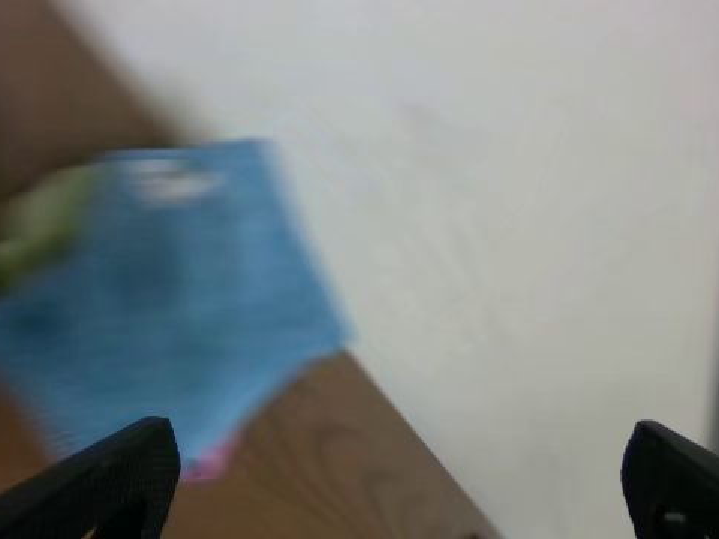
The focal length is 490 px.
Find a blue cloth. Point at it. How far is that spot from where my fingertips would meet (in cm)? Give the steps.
Where the fingertips would meet: pixel (391, 442), depth ≈ 9.5 cm
Blue cloth: pixel (177, 319), depth ≈ 19.5 cm
Ahead = object depth - fingertip depth = 19.5 - 9.5 = 10.0 cm
Right of the fingertips ≈ -8.7 cm
Down from the fingertips ≈ -1.4 cm
Straight-line distance = √(ahead² + right² + down²) = √(10.0² + (-8.7)² + (-1.4)²) = 13.3 cm
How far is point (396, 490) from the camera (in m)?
0.565
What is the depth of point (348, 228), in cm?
41.3
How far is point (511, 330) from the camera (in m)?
0.508
